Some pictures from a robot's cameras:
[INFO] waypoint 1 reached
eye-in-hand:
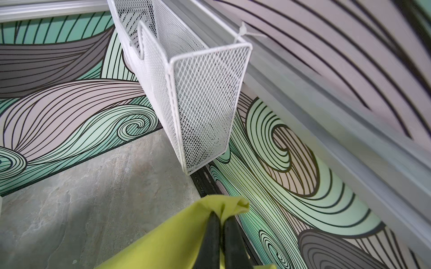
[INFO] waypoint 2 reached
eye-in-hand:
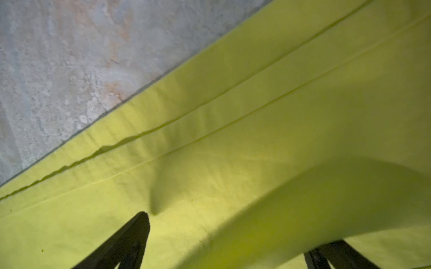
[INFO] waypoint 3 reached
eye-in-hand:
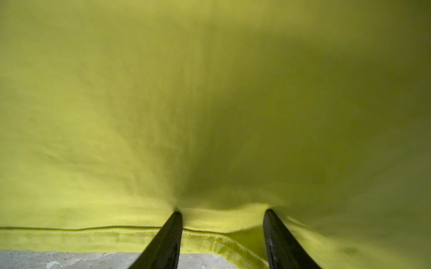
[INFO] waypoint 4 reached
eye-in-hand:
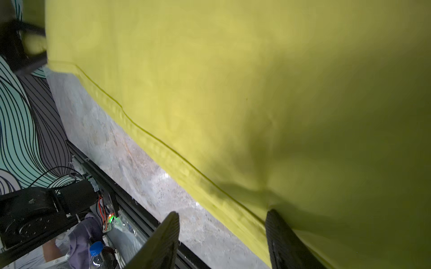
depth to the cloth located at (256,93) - 7.9 centimetres
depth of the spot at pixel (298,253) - 6.3 centimetres
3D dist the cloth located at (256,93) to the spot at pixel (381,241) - 8.5 centimetres
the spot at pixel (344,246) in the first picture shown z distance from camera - 16.6 centimetres
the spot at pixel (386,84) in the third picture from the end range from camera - 7.4 centimetres
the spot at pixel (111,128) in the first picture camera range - 49.2 centimetres
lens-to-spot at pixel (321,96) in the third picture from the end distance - 8.0 centimetres
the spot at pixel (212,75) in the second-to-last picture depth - 5.6 centimetres
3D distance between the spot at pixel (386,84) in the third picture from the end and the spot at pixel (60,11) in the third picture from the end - 18.2 centimetres
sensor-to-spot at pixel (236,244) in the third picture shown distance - 10.1 centimetres
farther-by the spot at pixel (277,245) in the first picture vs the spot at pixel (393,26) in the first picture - 22.9 centimetres
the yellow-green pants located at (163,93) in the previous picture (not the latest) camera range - 5.7 centimetres
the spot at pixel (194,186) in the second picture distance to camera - 10.4 centimetres
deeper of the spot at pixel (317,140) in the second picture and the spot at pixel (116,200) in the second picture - the spot at pixel (116,200) in the second picture
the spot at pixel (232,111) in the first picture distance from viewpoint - 17.5 centimetres
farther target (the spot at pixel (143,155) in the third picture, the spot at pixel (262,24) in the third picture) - the spot at pixel (143,155) in the third picture
